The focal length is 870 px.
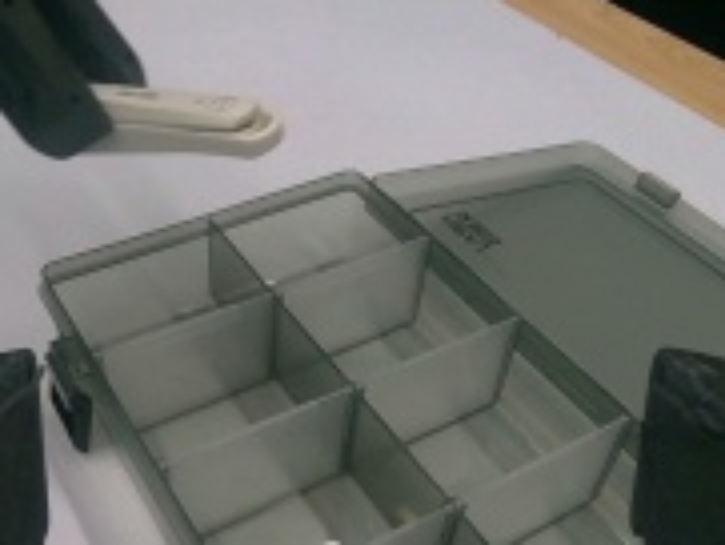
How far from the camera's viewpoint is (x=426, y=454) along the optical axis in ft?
0.95

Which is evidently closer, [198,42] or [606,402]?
[606,402]

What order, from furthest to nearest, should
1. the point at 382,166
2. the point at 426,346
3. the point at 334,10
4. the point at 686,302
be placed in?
the point at 334,10 → the point at 382,166 → the point at 686,302 → the point at 426,346

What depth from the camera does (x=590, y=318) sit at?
0.35 meters

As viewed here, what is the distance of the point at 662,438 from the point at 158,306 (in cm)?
25.0

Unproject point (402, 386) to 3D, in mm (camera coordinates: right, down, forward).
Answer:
(12, 36, 272)

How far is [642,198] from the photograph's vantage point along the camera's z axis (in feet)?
1.35

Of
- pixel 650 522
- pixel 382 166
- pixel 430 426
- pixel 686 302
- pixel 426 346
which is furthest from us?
pixel 382 166

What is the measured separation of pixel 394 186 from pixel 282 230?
54 millimetres

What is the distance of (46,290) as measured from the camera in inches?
10.98

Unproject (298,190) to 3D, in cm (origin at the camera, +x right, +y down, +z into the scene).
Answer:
(-2.5, -3.1, 33.3)

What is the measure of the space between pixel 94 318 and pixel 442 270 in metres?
0.13

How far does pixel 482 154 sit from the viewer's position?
1.442ft

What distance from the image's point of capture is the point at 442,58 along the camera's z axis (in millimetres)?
517

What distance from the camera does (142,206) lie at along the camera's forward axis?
1.265 ft

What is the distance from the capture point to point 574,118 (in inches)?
18.65

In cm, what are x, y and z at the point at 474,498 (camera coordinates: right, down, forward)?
(2.9, 6.0, 23.2)

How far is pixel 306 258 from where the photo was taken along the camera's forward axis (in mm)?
345

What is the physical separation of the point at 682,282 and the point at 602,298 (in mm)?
38

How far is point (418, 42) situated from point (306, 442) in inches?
13.11

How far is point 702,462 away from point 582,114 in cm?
40.9

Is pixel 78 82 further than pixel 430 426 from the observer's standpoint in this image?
No

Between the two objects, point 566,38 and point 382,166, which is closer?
point 382,166
